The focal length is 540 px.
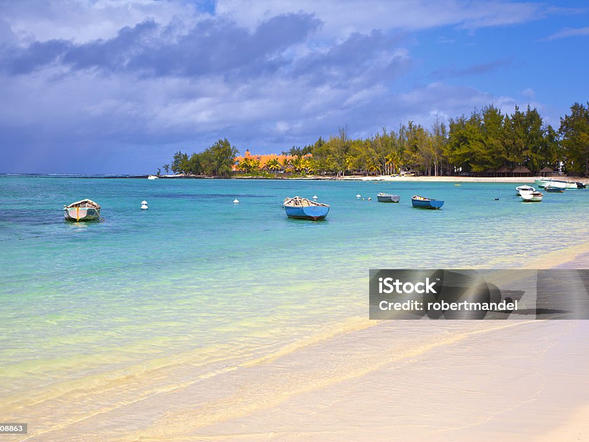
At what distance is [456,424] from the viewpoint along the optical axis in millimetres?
4409

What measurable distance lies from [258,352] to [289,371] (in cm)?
99

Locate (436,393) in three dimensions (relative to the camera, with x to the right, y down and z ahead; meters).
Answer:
(1.37, 1.66, 5.12)

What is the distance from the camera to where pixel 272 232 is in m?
25.0

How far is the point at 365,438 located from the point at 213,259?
12642 mm

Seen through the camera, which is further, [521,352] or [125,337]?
[125,337]

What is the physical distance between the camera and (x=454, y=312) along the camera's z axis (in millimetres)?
8749

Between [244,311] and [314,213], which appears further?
[314,213]

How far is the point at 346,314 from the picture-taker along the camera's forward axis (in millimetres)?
9024

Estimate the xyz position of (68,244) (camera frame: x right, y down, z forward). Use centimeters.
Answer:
(-847, 90, 2019)

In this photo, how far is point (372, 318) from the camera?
28.5 feet

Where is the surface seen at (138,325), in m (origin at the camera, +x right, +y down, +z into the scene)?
(-2.46, 1.64, 8.49)

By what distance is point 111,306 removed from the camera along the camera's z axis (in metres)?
9.96

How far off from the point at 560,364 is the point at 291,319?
165 inches

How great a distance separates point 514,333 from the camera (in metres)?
7.25

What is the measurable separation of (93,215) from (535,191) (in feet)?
130

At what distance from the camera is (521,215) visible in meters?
33.4

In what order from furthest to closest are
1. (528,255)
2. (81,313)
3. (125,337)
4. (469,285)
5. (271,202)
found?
(271,202) > (528,255) > (469,285) > (81,313) > (125,337)

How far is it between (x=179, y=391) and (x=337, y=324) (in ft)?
10.9

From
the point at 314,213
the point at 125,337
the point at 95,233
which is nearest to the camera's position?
the point at 125,337

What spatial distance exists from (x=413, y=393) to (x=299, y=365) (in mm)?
1609

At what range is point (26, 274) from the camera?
541 inches

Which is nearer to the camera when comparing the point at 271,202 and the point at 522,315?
the point at 522,315
